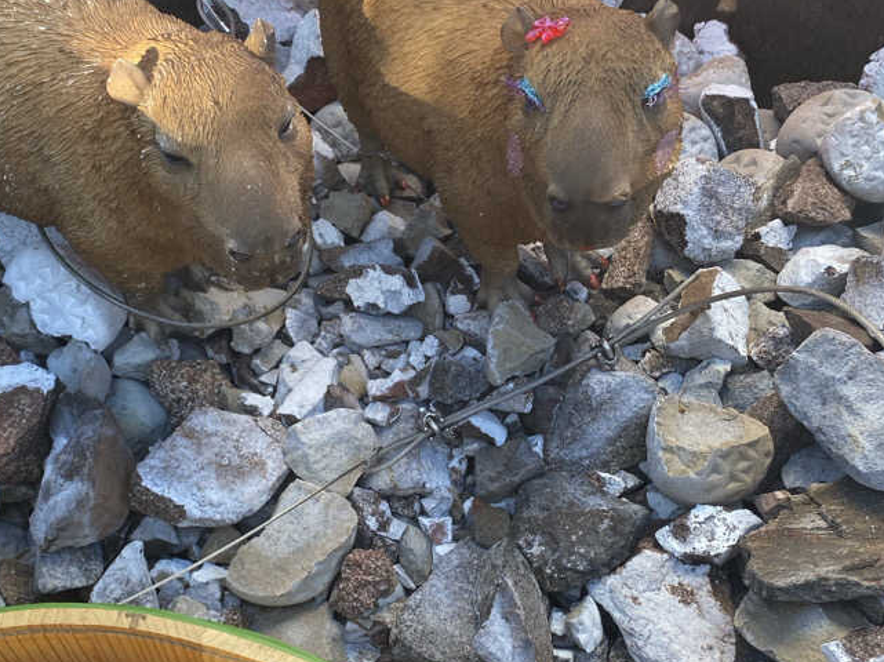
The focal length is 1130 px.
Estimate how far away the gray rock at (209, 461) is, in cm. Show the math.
Edges: (135, 470), (289, 470)
Real size ≈ 12.5 cm
Size in pixels = 289 − 135 = 154 px
Depth = focal length × real size / size in pixels = 1130 × 12.5 / 154 = 91.7 cm
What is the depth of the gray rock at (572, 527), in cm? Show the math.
Edges: (512, 534), (645, 534)
Real size ≈ 10.4 cm
Size in pixels = 645 − 512 = 133 px
Depth = focal length × real size / size in pixels = 1130 × 10.4 / 133 = 88.4 cm
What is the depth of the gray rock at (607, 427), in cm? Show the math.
Edges: (550, 421), (649, 420)
Real size ≈ 8.1 cm
Size in pixels = √((649 − 550)² + (421 − 420)²) = 99 px
Depth = focal length × real size / size in pixels = 1130 × 8.1 / 99 = 92.5 cm
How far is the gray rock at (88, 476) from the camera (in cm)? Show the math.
Edges: (102, 408), (65, 551)
Real size ≈ 11.8 cm
Size in pixels = √((102 − 65)² + (551 − 408)²) = 148 px
Depth = focal length × real size / size in pixels = 1130 × 11.8 / 148 = 90.1 cm
